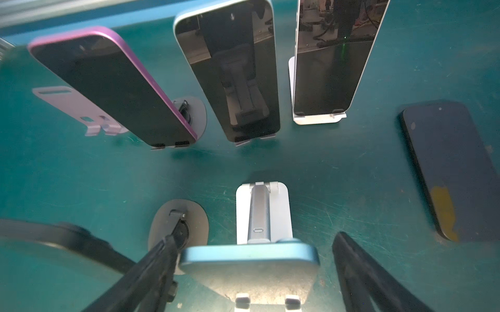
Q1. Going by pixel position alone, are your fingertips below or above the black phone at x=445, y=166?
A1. Below

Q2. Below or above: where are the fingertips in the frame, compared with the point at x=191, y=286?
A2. Above

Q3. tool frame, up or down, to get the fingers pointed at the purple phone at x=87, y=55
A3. Up

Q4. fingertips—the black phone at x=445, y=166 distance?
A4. Approx. 25.0 centimeters

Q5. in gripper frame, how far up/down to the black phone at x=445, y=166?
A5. Down: 2.6 centimeters

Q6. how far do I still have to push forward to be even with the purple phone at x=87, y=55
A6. Approx. 8.2 centimeters

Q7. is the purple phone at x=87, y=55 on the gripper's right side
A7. No

